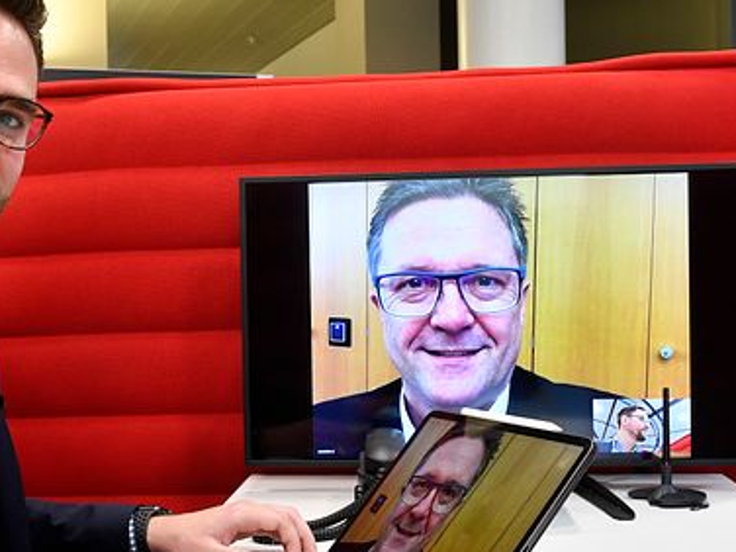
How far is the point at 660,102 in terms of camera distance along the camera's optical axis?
1.84 meters

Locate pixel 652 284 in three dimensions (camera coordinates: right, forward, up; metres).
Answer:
(0.41, 1.69, -0.01)

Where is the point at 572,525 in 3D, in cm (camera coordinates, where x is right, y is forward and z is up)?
(26, 149, -32)

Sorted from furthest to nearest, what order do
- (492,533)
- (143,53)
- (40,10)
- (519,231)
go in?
(143,53)
(519,231)
(40,10)
(492,533)

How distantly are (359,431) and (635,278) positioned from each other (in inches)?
18.1

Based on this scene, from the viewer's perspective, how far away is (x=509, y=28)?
520 cm

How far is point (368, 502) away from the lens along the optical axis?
1.28 metres

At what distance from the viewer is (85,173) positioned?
191cm

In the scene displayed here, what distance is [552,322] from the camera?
66.3 inches

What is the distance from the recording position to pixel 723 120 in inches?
72.2

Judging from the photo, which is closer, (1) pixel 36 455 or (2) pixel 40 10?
(2) pixel 40 10

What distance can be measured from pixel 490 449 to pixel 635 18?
583 centimetres

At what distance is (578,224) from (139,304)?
2.36 ft

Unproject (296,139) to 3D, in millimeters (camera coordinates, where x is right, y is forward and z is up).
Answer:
(-116, 1864, 221)

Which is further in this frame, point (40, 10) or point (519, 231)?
point (519, 231)

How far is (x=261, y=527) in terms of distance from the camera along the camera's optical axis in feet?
4.40

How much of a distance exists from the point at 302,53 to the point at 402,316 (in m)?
10.6

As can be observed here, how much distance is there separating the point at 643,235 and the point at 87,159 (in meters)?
0.90

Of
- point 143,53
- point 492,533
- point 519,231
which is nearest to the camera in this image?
point 492,533

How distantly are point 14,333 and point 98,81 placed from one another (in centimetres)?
46

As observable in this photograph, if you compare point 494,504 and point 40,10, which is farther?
point 40,10

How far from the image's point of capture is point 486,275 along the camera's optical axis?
1.69 meters

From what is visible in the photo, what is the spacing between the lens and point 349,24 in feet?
28.9
